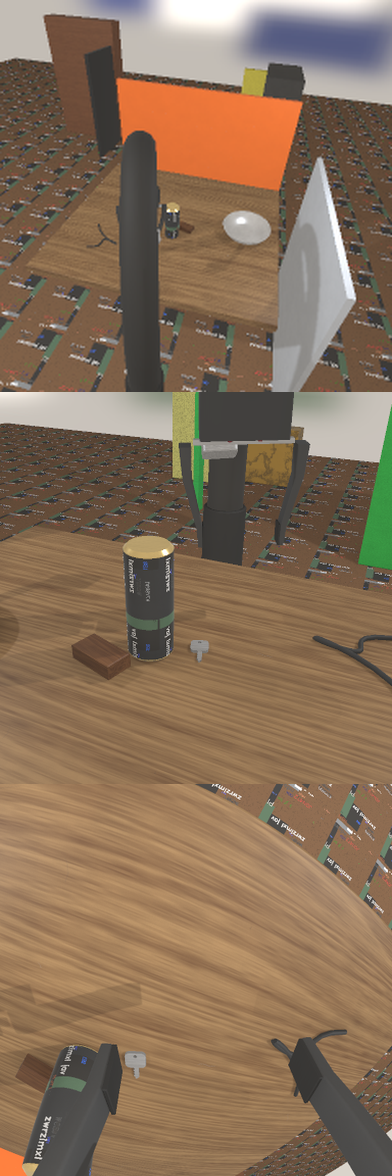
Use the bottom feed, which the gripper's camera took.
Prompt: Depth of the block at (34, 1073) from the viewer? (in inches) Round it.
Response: 9 inches.

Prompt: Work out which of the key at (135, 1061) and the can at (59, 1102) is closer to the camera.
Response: The can.

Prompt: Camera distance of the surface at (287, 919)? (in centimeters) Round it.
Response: 19 centimeters.

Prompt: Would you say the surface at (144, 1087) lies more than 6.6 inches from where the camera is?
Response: Yes.

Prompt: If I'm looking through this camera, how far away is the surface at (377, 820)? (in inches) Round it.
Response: 28 inches.

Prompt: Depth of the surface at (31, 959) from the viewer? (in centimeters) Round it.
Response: 18 centimeters.

